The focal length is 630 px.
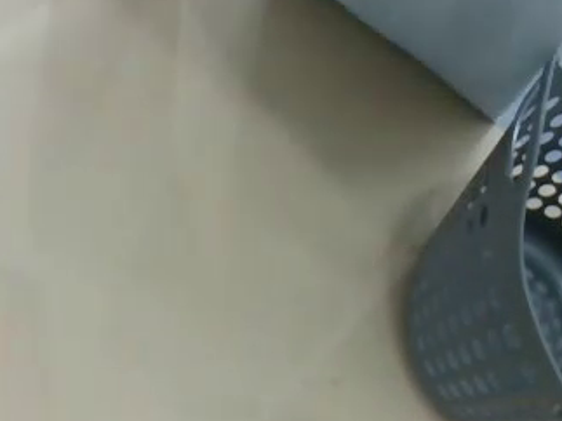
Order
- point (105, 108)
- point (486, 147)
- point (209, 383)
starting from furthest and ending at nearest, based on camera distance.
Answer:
point (486, 147)
point (105, 108)
point (209, 383)

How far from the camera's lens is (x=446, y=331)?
0.392m

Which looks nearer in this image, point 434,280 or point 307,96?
point 434,280

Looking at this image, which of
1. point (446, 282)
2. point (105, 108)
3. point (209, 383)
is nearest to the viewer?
point (446, 282)

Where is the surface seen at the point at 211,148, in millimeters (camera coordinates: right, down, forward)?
(-57, -51, 512)

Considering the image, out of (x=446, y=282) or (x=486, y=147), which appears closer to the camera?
(x=446, y=282)

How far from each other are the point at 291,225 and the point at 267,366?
0.115 meters

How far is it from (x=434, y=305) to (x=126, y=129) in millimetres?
278

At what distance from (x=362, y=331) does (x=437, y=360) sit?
76 mm

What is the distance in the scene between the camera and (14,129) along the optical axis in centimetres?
48.1

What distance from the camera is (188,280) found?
464 mm

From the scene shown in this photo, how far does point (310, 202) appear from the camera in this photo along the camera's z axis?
0.513m

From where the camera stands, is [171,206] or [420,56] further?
[420,56]

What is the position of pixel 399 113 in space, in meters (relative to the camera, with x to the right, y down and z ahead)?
(0.108, -0.090, 0.569)

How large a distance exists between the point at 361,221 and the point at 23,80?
1.014 ft

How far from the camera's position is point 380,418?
456 millimetres

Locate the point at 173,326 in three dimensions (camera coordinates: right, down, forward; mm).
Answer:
(-79, 83, 448)

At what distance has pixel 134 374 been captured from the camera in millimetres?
428

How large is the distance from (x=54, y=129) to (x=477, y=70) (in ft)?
1.169

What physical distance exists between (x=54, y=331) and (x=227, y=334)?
0.126 m

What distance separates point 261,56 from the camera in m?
0.559

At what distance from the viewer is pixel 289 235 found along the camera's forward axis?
49.7cm

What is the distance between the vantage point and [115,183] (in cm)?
48.2
